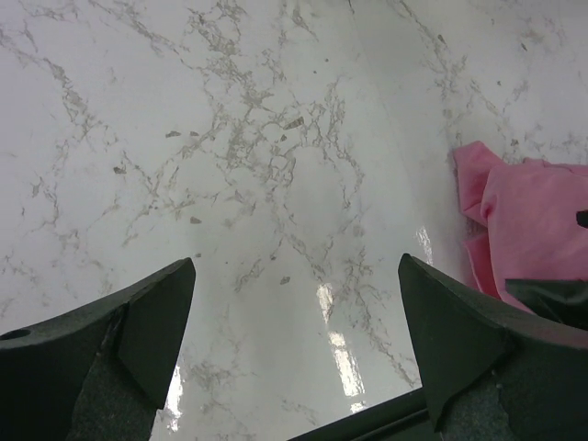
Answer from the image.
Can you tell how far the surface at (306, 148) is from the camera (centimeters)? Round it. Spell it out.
thirty-nine centimetres
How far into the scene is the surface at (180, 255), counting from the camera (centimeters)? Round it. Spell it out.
thirty-four centimetres
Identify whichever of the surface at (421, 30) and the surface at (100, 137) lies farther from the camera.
the surface at (421, 30)
